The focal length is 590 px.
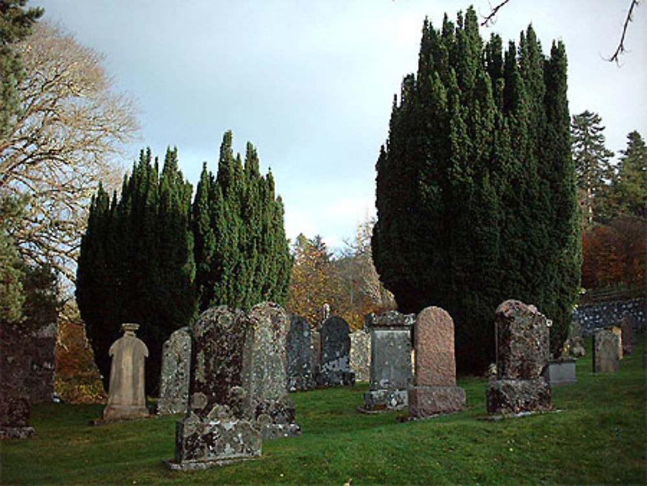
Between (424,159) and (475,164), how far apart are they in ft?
4.28

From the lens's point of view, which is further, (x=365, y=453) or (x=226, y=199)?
(x=226, y=199)

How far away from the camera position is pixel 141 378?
1295 cm

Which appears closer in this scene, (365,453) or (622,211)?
(365,453)

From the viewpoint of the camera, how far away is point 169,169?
17516mm

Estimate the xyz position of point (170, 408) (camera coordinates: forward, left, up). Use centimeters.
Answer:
(1273, 331, -357)

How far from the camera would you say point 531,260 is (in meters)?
14.1

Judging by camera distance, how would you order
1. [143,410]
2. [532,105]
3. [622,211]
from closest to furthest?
[143,410] < [532,105] < [622,211]

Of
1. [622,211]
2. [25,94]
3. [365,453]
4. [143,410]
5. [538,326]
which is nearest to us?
[365,453]

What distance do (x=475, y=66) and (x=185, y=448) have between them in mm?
13059

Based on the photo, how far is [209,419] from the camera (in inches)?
253

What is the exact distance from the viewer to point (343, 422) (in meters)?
10.2

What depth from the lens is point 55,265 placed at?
688 inches

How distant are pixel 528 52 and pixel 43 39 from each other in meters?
15.2

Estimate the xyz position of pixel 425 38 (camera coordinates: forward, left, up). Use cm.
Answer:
(1723, -299, 599)

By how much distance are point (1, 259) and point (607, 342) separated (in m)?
13.2

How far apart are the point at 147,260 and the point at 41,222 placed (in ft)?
16.9

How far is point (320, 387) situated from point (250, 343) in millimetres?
9654

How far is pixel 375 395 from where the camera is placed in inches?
439

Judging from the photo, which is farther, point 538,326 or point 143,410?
point 143,410

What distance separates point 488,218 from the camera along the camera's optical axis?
46.2 ft

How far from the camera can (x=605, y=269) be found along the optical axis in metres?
31.2

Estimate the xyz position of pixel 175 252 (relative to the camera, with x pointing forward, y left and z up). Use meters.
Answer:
(15.83, 4.00, -0.26)
